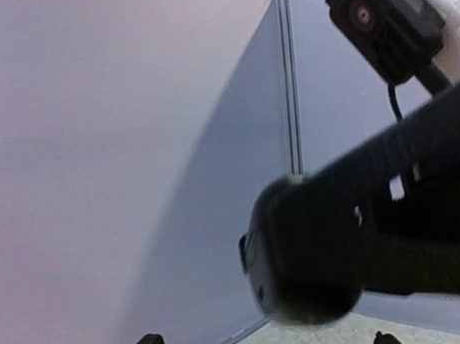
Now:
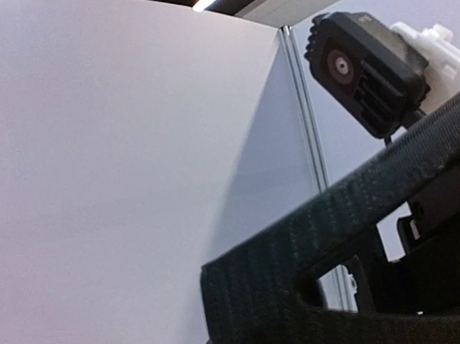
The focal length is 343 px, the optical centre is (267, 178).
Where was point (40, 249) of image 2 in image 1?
[6, 176]
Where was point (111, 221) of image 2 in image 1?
[81, 153]
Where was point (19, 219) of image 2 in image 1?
out of view
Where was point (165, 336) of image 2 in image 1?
[121, 277]
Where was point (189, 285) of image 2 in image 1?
[151, 228]
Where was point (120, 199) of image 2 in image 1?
[92, 132]
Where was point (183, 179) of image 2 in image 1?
[158, 119]
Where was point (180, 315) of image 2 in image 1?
[138, 257]
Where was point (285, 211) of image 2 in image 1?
[254, 166]
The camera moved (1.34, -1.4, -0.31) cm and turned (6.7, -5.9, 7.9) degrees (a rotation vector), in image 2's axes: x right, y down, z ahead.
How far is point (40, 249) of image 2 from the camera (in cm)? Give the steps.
Match in image 1: (6, 176)
Lens distortion: too large to triangulate
Depth by eye ≈ 46.2 cm
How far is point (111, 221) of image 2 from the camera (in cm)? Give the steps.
Match in image 1: (81, 153)
Lens distortion: too large to triangulate
Depth by eye ≈ 55.8 cm
